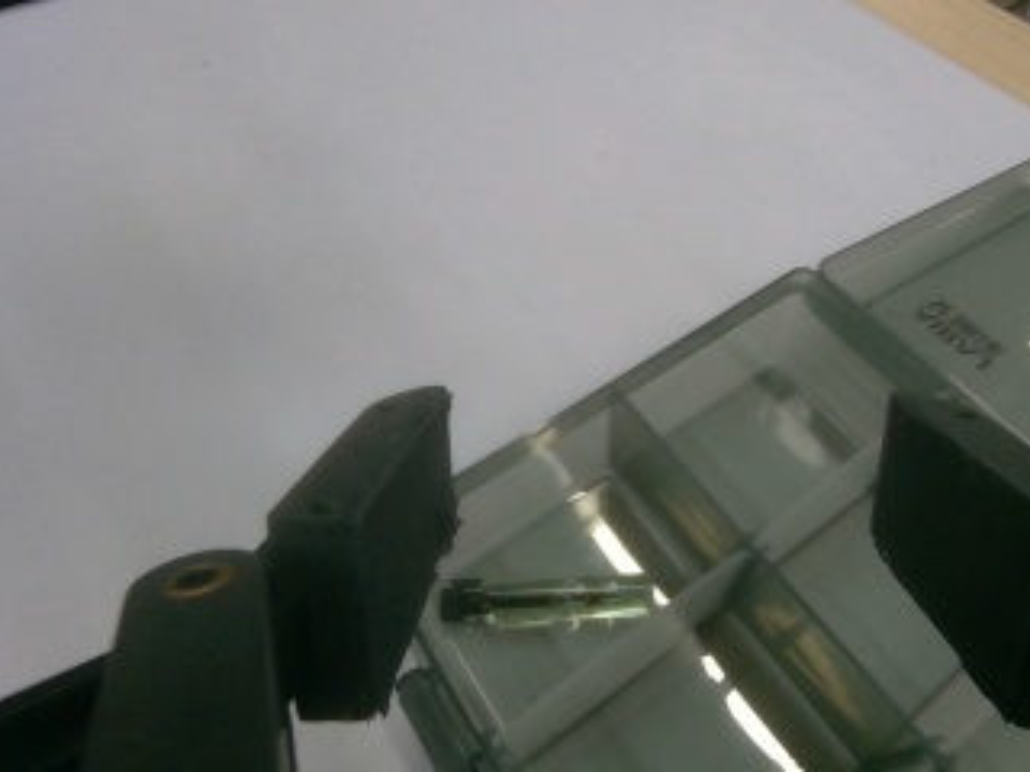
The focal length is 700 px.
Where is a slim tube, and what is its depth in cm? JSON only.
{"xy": [552, 603], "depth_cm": 17.3}
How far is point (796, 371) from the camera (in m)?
0.210
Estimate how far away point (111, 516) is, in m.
0.185
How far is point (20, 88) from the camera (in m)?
0.282
